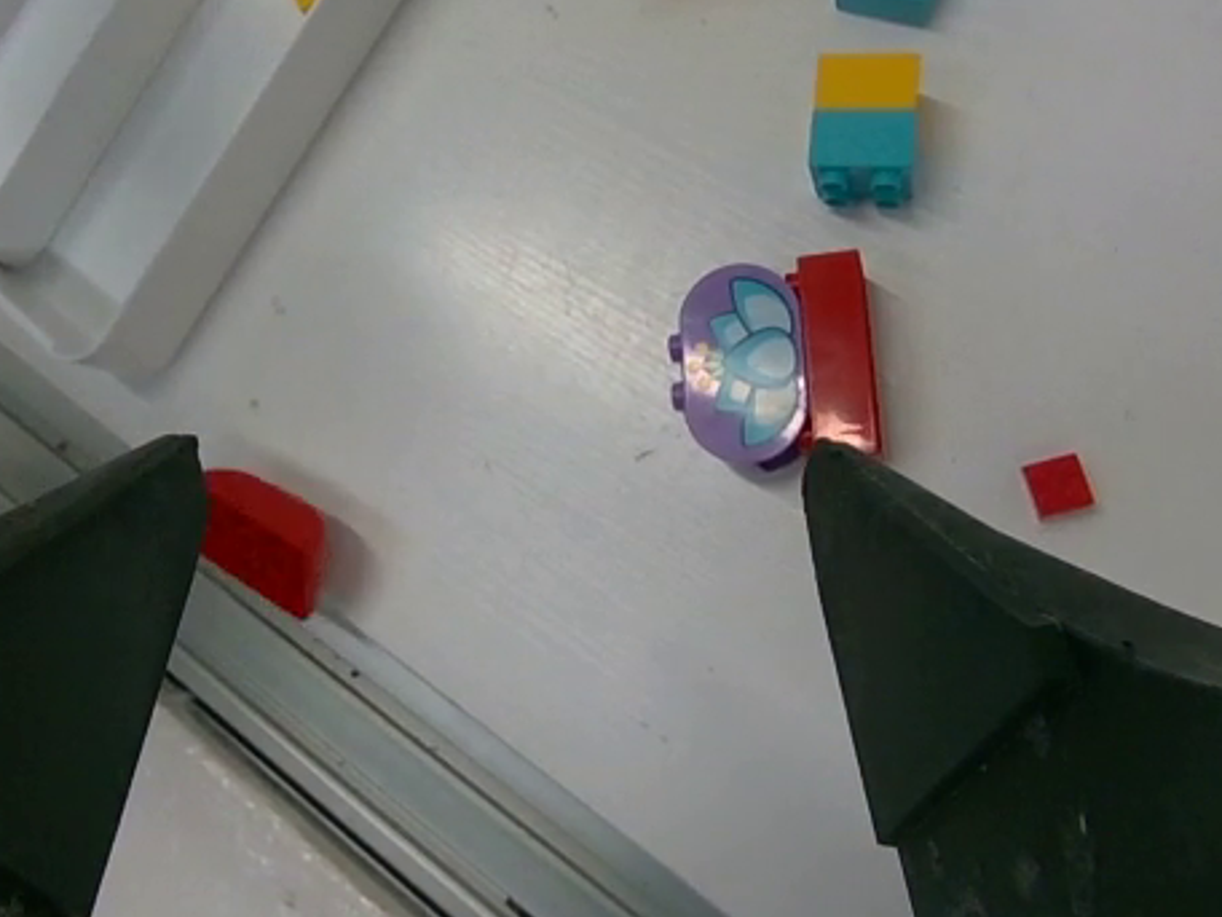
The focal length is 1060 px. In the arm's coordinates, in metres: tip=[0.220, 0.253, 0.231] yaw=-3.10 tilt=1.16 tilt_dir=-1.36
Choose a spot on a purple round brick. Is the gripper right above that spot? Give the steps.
Purple round brick: pixel (749, 365)
Where the gripper would land: (762, 549)
Offset right in the image ≈ 0.004 m
Offset up in the image ≈ 0.054 m
Image right, in the arm's axes = (cos(yaw), sin(yaw)) = (cos(-3.10), sin(-3.10)) = (-0.999, -0.042)
Image up, in the arm's axes = (-sin(yaw), cos(yaw)) = (0.042, -0.999)
Move = offset right × image right + offset up × image up = 0.004 × (-0.999, -0.042) + 0.054 × (0.042, -0.999) = (-0.002, -0.054) m
Target = tip + move = (0.220, 0.253) + (-0.002, -0.054) = (0.218, 0.199) m
Length of the move = √((-0.002)² + (-0.054)²) = 0.054 m
Lined up (within 0.02 m)? 0.054 ≥ 0.02, so no
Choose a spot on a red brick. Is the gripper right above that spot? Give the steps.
Red brick: pixel (834, 355)
Where the gripper would land: (762, 549)
Offset right in the image ≈ 0.030 m
Offset up in the image ≈ 0.056 m
Image right, in the arm's axes = (cos(yaw), sin(yaw)) = (cos(-3.10), sin(-3.10)) = (-0.999, -0.042)
Image up, in the arm's axes = (-sin(yaw), cos(yaw)) = (0.042, -0.999)
Move = offset right × image right + offset up × image up = 0.030 × (-0.999, -0.042) + 0.056 × (0.042, -0.999) = (-0.028, -0.057) m
Target = tip + move = (0.220, 0.253) + (-0.028, -0.057) = (0.192, 0.196) m
Length of the move = √((-0.028)² + (-0.057)²) = 0.064 m
Lined up (within 0.02 m)? 0.064 ≥ 0.02, so no
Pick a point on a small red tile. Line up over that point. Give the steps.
Small red tile: pixel (1051, 483)
Where the gripper would land: (762, 549)
Offset right in the image ≈ 0.088 m
Offset up in the image ≈ 0.017 m
Image right, in the arm's axes = (cos(yaw), sin(yaw)) = (cos(-3.10), sin(-3.10)) = (-0.999, -0.042)
Image up, in the arm's axes = (-sin(yaw), cos(yaw)) = (0.042, -0.999)
Move = offset right × image right + offset up × image up = 0.088 × (-0.999, -0.042) + 0.017 × (0.042, -0.999) = (-0.087, -0.021) m
Target = tip + move = (0.220, 0.253) + (-0.087, -0.021) = (0.133, 0.232) m
Length of the move = √((-0.087)² + (-0.021)²) = 0.089 m
Already lined up (within 0.02 m)? 0.089 ≥ 0.02, so no
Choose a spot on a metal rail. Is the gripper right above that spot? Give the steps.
Metal rail: pixel (357, 754)
Where the gripper would land: (762, 549)
Offset right in the image ≈ -0.152 m
Offset up in the image ≈ -0.071 m
Image right, in the arm's axes = (cos(yaw), sin(yaw)) = (cos(-3.10), sin(-3.10)) = (-0.999, -0.042)
Image up, in the arm's axes = (-sin(yaw), cos(yaw)) = (0.042, -0.999)
Move = offset right × image right + offset up × image up = -0.152 × (-0.999, -0.042) + (-0.071) × (0.042, -0.999) = (0.149, 0.077) m
Target = tip + move = (0.220, 0.253) + (0.149, 0.077) = (0.369, 0.330) m
Length of the move = √(0.149² + 0.077²) = 0.168 m
Lined up (within 0.02 m)? 0.168 ≥ 0.02, so no
